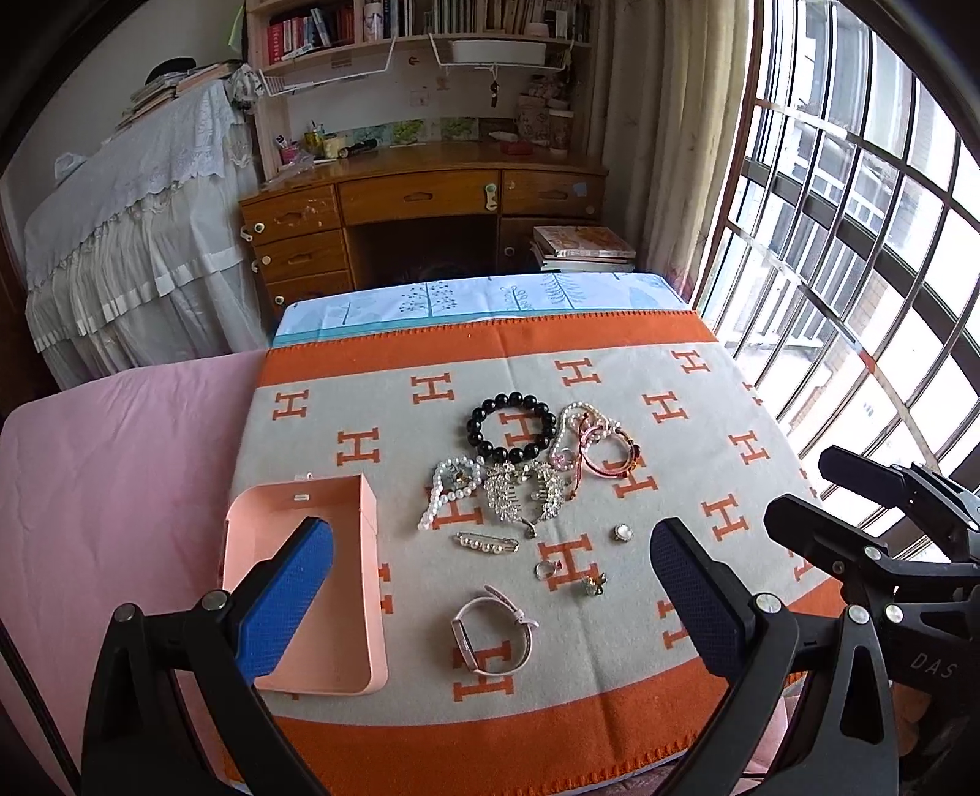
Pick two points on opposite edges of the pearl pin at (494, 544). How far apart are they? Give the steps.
True span ≈ 5.6 cm
Edge pixels: (453, 539), (518, 548)
Apparent span = √((518 - 453)² + (548 - 539)²) = 66 px
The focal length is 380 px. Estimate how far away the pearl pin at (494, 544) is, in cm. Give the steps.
Depth = focal length · true span / apparent span = 380 · 5.6 / 66 = 32.2 cm
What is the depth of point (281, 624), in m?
0.07
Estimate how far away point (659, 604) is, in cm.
26.7
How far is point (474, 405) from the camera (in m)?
0.41
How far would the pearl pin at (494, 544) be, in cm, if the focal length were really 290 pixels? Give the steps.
Depth = focal length · true span / apparent span = 290 · 5.6 / 66 = 24.6 cm
